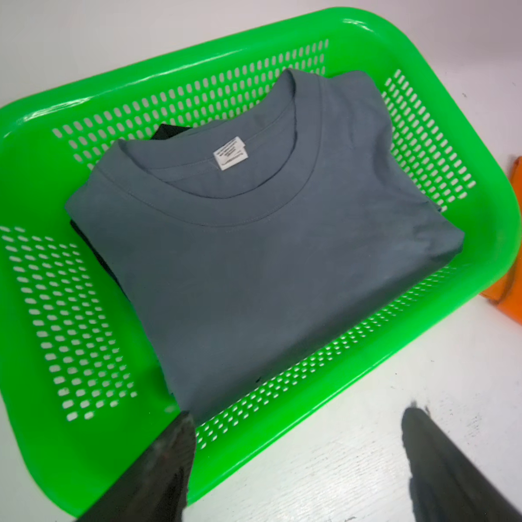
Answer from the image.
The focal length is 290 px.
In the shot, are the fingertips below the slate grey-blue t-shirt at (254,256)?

yes

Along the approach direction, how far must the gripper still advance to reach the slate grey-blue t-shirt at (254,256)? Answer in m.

0.161 m

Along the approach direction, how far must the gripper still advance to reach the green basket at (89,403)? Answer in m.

0.065 m

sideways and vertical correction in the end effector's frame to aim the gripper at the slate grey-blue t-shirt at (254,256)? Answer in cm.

4.2 cm left, 2.4 cm down

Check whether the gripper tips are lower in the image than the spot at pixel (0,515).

no

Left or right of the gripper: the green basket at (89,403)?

left

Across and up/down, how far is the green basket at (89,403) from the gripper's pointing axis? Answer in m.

0.137 m left, 0.074 m down

